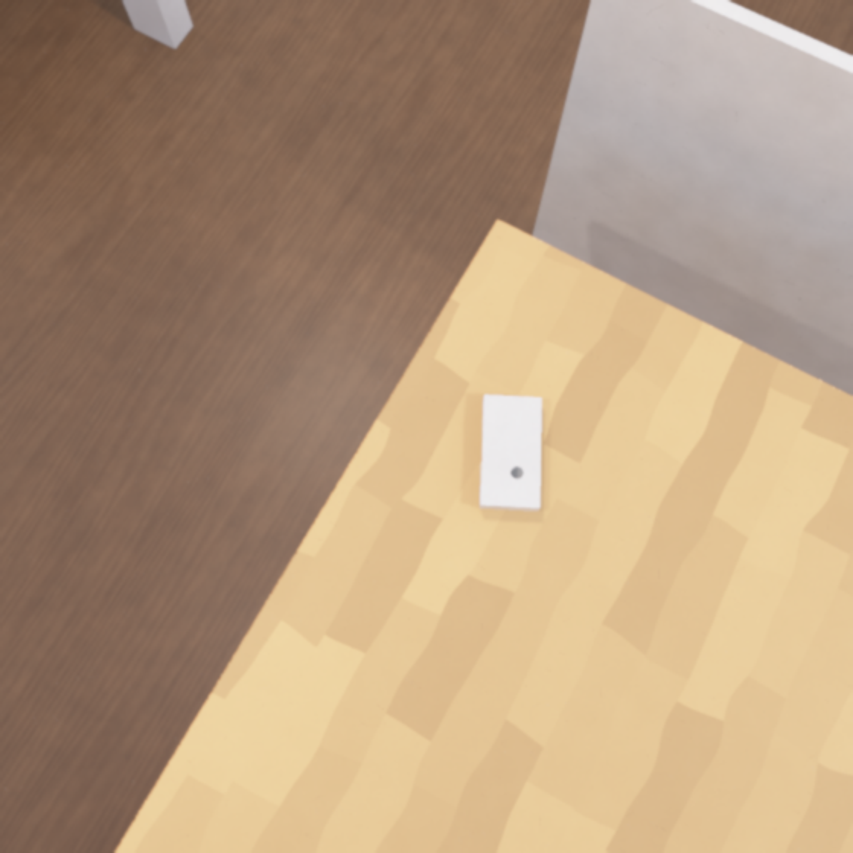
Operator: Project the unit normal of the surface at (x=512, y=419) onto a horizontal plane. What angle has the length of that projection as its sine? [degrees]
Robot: ~0 deg
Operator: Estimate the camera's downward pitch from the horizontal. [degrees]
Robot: ~73 deg
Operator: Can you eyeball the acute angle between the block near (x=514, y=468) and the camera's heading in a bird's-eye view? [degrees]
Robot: ~1 deg
